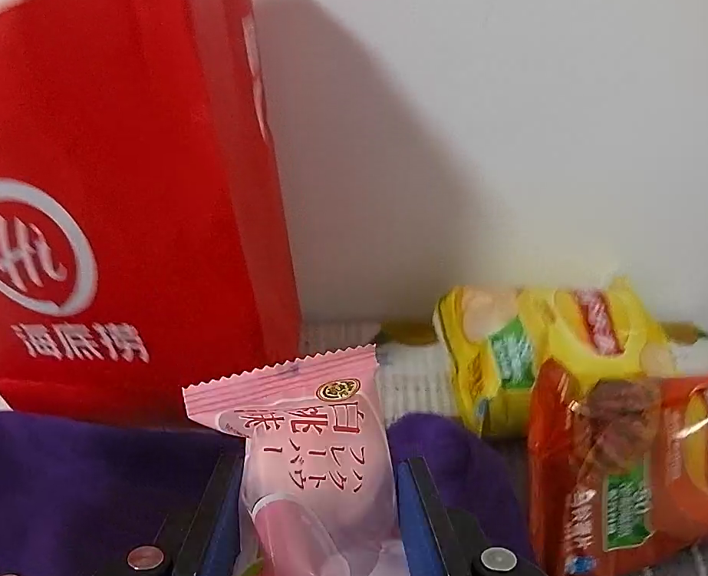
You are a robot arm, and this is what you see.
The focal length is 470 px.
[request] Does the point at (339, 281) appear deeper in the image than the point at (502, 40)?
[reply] yep
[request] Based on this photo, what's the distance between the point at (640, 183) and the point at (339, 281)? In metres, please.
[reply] 0.251 m
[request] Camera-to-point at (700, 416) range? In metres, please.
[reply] 0.202 m
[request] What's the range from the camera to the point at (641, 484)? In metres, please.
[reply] 0.192 m
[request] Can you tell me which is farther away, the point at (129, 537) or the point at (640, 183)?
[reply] the point at (640, 183)
